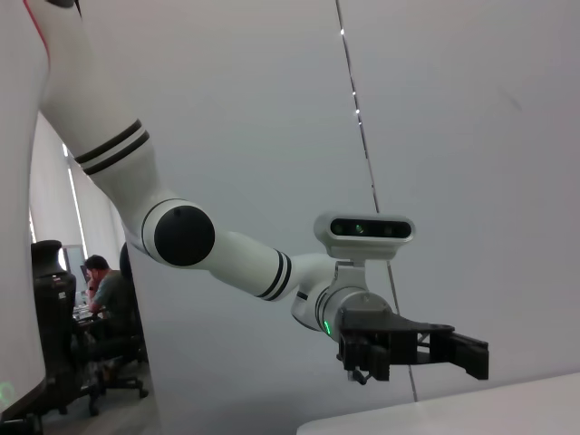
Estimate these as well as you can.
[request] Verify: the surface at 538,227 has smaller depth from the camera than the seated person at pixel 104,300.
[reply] yes
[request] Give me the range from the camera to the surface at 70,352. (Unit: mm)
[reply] 3186 mm
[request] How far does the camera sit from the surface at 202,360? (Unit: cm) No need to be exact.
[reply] 86 cm
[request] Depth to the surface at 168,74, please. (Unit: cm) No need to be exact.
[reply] 85 cm
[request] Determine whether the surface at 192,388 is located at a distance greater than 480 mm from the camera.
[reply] yes
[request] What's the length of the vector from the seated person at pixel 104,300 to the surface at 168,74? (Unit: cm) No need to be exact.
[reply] 330 cm
